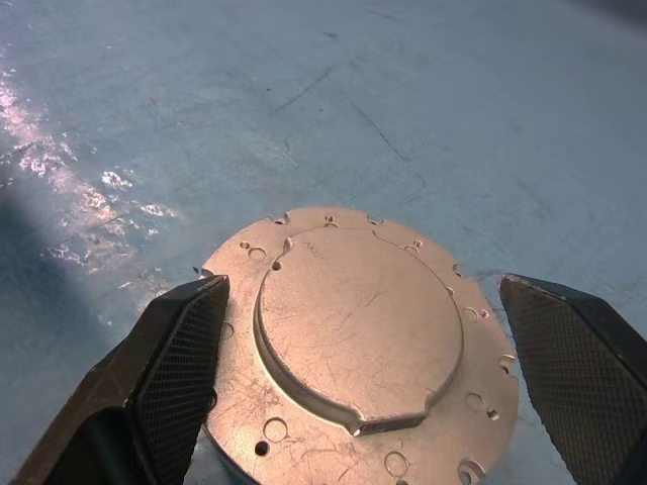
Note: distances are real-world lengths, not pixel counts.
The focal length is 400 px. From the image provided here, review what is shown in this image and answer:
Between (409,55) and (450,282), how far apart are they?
23.8 centimetres

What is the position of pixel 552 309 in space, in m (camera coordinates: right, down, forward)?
(0.047, 0.013, 0.080)

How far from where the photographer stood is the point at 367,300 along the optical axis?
3.84 inches

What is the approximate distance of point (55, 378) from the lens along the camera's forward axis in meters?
0.133

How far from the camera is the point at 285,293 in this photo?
0.098 meters

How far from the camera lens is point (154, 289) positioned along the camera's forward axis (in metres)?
0.157

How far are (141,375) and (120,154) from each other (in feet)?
0.551

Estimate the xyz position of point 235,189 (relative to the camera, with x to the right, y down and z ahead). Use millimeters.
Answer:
(-41, -27, 195)

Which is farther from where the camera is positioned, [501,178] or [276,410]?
[501,178]

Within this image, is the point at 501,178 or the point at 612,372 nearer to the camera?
the point at 612,372

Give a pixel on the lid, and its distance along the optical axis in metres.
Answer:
(361, 326), 0.093 metres

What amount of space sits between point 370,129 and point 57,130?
0.554ft

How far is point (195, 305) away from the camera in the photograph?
0.269 ft

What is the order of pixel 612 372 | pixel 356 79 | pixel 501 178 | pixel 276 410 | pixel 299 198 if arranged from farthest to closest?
pixel 356 79
pixel 501 178
pixel 299 198
pixel 276 410
pixel 612 372

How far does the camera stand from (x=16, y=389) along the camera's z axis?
130mm

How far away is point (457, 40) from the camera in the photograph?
0.314 metres

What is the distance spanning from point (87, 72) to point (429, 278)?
24.2 cm

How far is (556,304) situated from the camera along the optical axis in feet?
0.260
